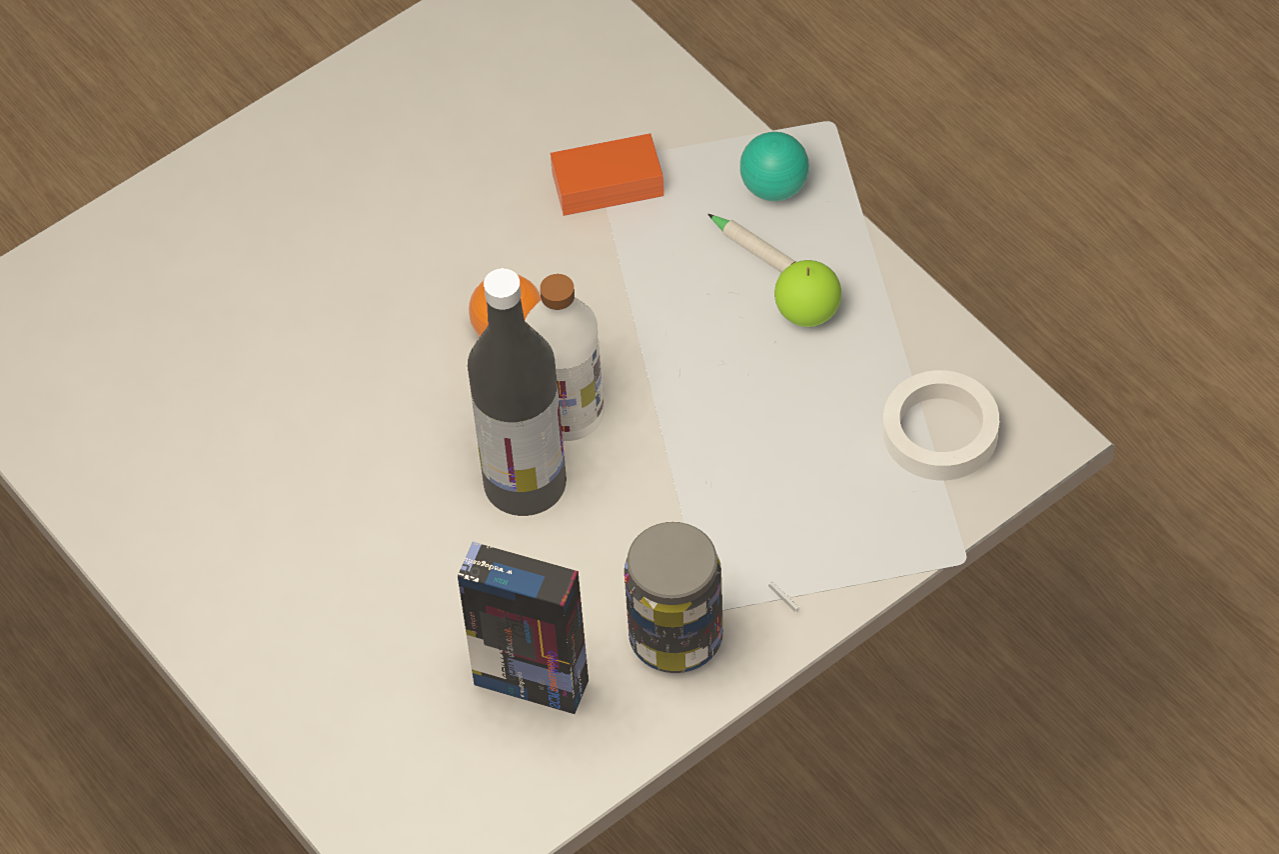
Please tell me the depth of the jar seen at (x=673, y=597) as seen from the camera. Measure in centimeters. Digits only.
280
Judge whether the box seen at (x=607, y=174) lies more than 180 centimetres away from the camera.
yes
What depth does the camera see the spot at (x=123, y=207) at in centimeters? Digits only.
322
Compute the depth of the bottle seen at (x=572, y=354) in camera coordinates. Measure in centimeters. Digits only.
294
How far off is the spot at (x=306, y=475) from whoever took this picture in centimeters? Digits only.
304
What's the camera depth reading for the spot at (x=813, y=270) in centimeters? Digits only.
308
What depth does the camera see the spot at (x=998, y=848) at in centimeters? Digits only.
347
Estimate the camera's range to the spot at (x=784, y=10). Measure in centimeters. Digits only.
413
